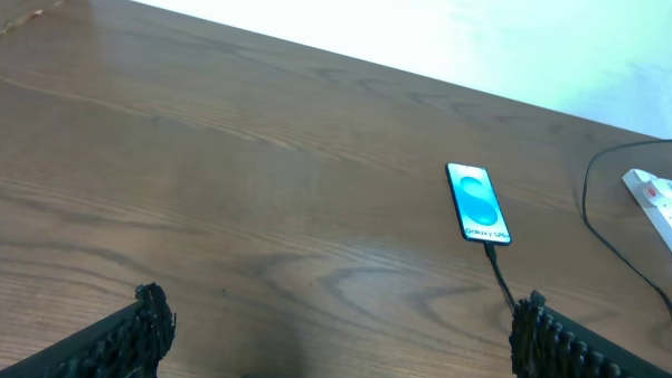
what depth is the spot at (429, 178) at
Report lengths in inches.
About 23.3 inches.

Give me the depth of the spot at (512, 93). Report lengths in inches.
About 33.1 inches.

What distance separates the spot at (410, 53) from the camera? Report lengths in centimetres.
About 79.5 centimetres.

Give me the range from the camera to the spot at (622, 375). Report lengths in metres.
About 0.060 metres.

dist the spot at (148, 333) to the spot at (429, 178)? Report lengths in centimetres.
About 54.3 centimetres.

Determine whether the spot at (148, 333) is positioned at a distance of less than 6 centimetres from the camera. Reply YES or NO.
NO.

